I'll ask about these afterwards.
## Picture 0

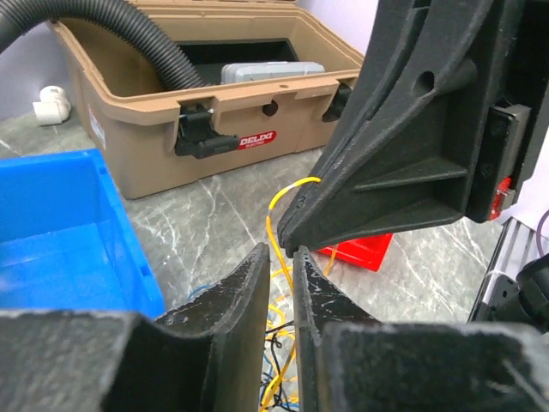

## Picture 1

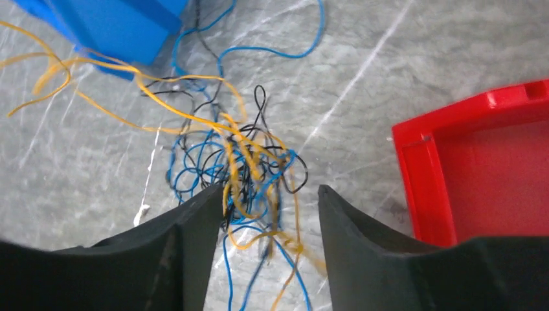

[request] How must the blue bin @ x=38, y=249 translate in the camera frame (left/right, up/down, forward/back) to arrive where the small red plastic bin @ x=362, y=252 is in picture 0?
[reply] 15.3 inches to the right, 0.6 inches down, 3.8 inches forward.
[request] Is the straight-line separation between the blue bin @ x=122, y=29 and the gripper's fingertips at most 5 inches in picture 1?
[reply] No.
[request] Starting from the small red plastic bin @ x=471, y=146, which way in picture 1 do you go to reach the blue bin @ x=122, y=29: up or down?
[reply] Up.
